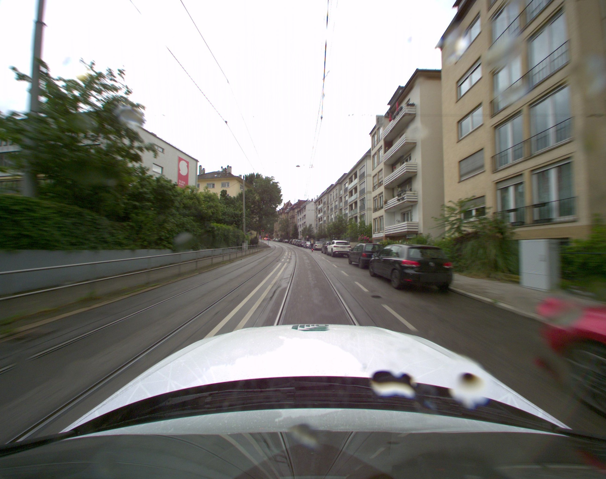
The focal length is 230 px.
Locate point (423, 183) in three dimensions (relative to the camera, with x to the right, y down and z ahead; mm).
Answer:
(10353, -4807, 20262)

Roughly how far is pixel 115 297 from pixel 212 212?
45.2 ft

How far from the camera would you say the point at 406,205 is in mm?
22860

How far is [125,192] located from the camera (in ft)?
38.9

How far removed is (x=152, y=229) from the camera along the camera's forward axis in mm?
11752

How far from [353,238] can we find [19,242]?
3415 centimetres

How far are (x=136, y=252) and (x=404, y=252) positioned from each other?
11.5 metres

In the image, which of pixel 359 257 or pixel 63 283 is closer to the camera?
pixel 63 283

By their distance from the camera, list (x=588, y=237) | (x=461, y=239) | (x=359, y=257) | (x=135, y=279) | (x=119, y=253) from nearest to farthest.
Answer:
(x=588, y=237) → (x=135, y=279) → (x=119, y=253) → (x=461, y=239) → (x=359, y=257)

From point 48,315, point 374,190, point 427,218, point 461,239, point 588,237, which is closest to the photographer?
point 48,315

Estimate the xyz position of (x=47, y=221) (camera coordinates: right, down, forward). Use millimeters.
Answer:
(-7864, -490, 6873)

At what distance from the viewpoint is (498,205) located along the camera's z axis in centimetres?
1134

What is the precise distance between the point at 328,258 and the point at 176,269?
35.7 feet

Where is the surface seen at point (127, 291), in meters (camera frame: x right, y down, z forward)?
(-5.34, 1.55, 6.72)

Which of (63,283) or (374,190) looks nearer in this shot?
(63,283)

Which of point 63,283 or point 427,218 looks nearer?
point 63,283

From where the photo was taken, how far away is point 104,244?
895 centimetres

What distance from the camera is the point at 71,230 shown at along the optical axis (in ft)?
25.1

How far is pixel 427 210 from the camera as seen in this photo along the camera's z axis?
2017 centimetres

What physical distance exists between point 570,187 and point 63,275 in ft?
58.7

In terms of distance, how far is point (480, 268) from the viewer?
926 cm

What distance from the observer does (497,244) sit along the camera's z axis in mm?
8950

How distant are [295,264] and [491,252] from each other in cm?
954
